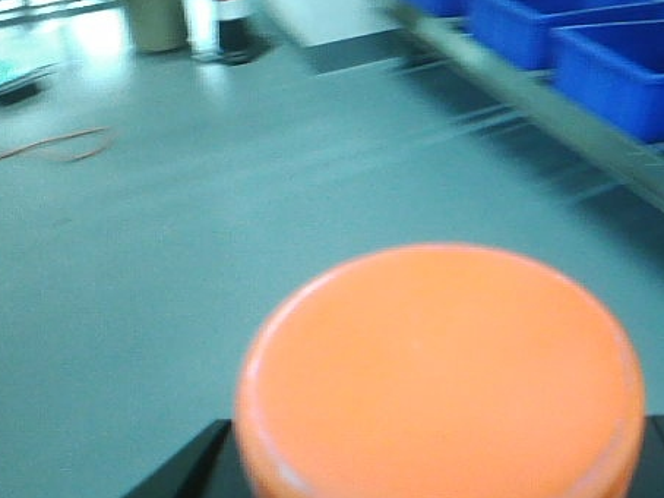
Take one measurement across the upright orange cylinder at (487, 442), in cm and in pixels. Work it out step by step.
Physical span ≈ 4.9 cm
Edge pixels: (237, 442), (641, 442)
Span in the image = 641 − 237 = 404 px
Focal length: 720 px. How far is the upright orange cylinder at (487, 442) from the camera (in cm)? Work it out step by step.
Depth = focal length × physical span ÷ span in the image = 720 × 4.9 ÷ 404 = 8.7 cm
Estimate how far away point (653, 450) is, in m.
0.108
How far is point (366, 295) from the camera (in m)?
0.103
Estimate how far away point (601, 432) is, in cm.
8.6
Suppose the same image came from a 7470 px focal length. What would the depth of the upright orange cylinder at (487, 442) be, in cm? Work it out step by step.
Depth = focal length × physical span ÷ span in the image = 7470 × 4.9 ÷ 404 = 90.6 cm
